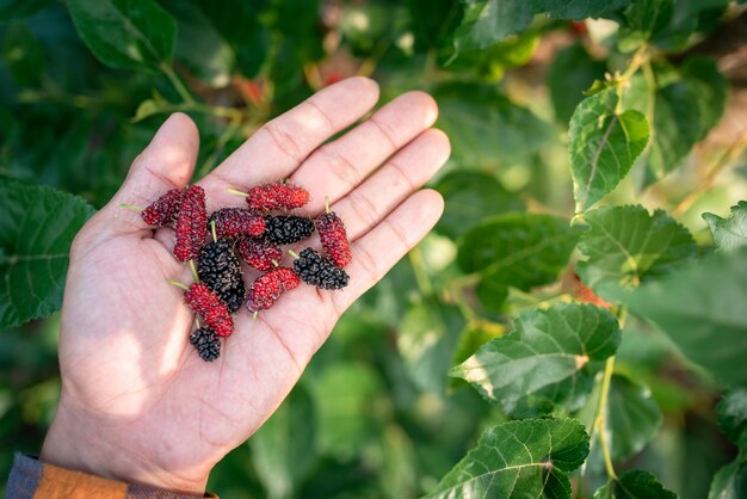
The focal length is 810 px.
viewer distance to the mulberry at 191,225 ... 13 in.
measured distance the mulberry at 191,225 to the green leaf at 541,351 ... 6 in.
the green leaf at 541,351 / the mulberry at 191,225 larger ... The green leaf.
